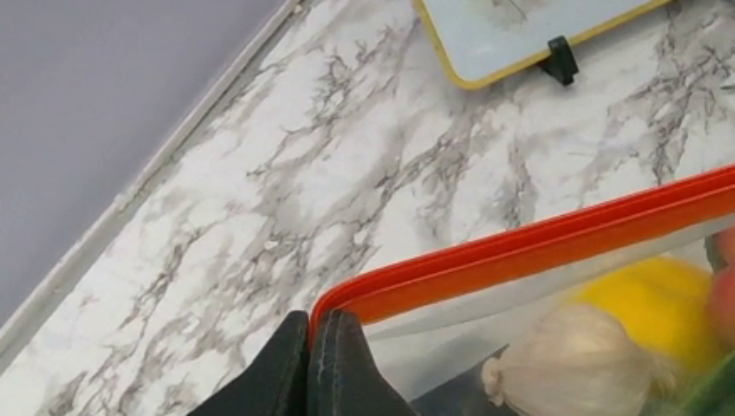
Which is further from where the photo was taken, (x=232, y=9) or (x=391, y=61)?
(x=232, y=9)

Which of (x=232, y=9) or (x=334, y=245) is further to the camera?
(x=232, y=9)

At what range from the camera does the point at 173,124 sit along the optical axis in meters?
0.692

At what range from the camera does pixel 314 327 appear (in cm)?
13.2

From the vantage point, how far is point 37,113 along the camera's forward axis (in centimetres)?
58.1

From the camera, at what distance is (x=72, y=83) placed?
602 millimetres

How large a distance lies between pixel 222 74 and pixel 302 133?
5.33 inches

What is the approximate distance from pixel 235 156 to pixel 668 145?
1.144 ft

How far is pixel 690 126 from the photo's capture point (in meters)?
0.519

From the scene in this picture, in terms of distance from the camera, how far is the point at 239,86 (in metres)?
0.700

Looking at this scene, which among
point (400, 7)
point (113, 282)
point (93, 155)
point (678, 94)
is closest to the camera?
point (678, 94)

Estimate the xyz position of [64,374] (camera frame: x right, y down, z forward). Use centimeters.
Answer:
(-23.1, 12.8, 54.3)

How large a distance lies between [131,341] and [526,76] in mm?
374

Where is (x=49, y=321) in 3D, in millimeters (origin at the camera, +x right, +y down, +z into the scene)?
(-260, 93, 582)

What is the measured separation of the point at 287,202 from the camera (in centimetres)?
58.7

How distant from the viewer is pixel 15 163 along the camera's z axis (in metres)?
0.578

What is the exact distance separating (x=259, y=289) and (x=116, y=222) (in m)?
0.175

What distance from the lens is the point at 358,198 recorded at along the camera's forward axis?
567 millimetres

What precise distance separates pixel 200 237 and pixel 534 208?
26.5 cm

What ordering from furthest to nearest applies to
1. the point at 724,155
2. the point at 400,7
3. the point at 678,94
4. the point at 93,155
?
the point at 400,7, the point at 93,155, the point at 678,94, the point at 724,155

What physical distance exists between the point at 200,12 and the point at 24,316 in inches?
12.59

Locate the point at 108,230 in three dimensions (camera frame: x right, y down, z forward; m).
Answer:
(-0.227, 0.020, 0.630)

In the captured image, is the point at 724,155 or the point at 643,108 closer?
the point at 724,155
